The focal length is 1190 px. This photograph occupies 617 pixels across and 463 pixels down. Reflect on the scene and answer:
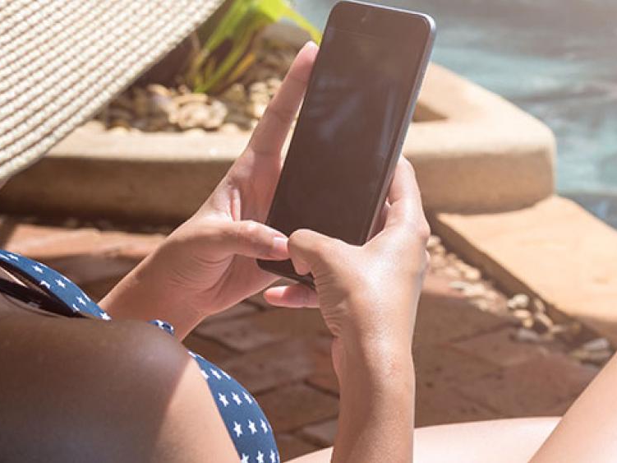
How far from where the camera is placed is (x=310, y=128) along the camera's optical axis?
1406 millimetres

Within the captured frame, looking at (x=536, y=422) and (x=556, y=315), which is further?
(x=556, y=315)

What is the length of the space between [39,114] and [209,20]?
11.1ft

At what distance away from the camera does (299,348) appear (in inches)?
118

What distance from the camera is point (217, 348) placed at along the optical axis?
2963 millimetres

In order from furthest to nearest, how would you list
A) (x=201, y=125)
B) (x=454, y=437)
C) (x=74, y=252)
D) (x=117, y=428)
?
(x=201, y=125)
(x=74, y=252)
(x=454, y=437)
(x=117, y=428)

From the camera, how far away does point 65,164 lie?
3.72m

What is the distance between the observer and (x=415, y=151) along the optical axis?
3.74m

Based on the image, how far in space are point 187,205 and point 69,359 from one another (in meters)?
2.75

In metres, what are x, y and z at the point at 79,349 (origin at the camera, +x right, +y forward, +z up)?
(-0.19, 0.98, -0.10)

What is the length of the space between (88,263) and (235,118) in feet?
3.48

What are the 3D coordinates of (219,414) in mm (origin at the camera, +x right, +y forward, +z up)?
(-78, 1042, -160)

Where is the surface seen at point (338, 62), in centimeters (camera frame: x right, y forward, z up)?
(4, 138, 20)

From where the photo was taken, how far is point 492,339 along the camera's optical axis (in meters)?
3.09

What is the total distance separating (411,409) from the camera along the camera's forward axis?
112cm

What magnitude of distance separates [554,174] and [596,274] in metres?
0.70

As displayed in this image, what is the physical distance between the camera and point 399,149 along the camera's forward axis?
1329 millimetres

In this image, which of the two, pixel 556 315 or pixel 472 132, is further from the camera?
pixel 472 132

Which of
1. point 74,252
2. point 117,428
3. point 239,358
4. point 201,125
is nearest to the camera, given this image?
point 117,428

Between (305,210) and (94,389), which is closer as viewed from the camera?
(94,389)

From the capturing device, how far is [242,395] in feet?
4.12

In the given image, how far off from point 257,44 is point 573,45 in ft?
15.8

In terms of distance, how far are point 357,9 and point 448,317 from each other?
1.91 metres
